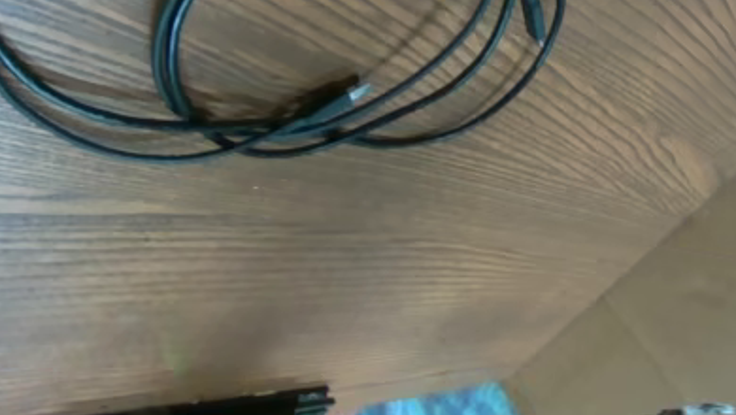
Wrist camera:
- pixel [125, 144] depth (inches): 11
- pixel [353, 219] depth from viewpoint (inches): 16
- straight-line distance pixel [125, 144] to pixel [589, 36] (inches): 11
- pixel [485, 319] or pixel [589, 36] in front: pixel [589, 36]
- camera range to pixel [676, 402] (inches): 29
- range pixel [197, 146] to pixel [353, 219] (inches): 5
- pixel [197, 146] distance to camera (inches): 12
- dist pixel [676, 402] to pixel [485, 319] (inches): 12
